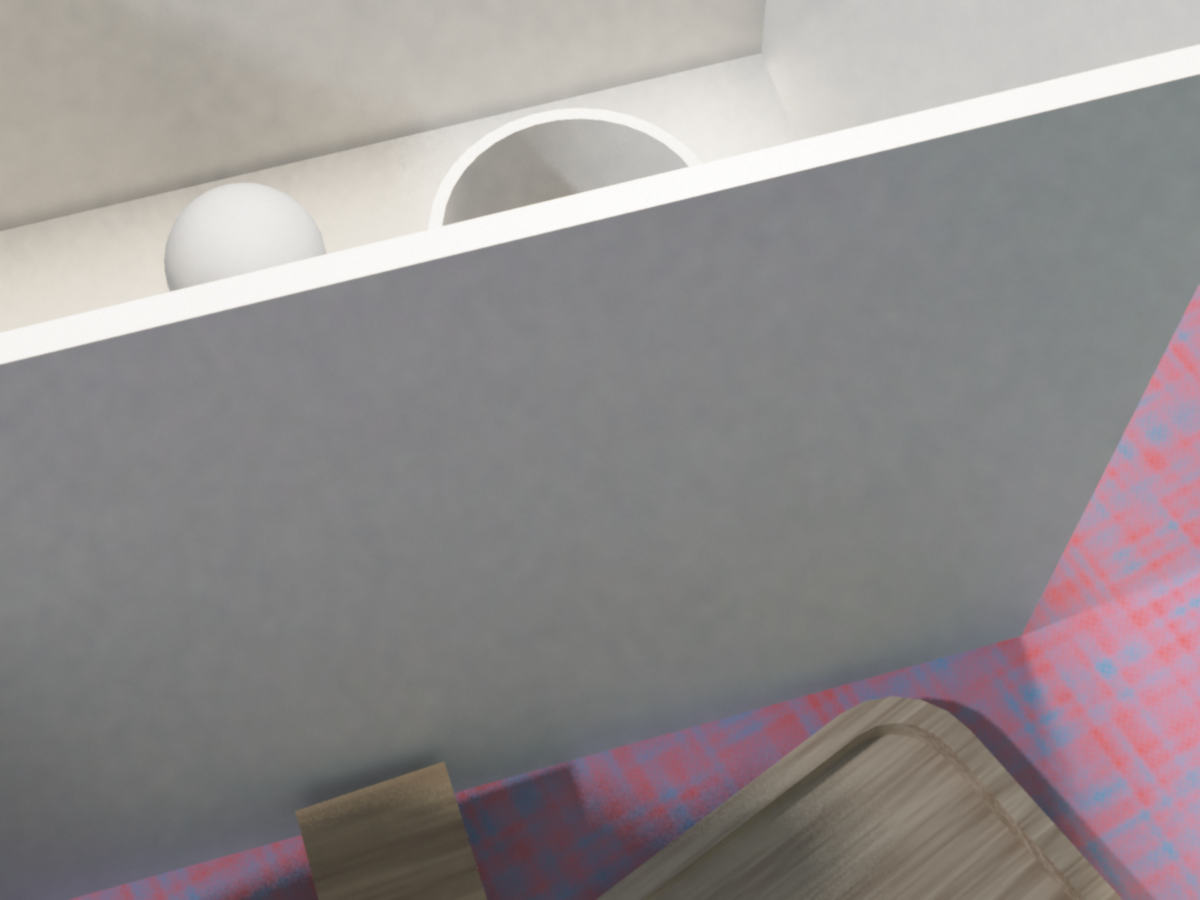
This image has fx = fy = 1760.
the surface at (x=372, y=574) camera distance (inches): 12.2
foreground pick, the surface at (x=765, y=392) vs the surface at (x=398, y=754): surface at (x=765, y=392)
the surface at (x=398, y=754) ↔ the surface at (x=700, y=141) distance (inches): 8.3
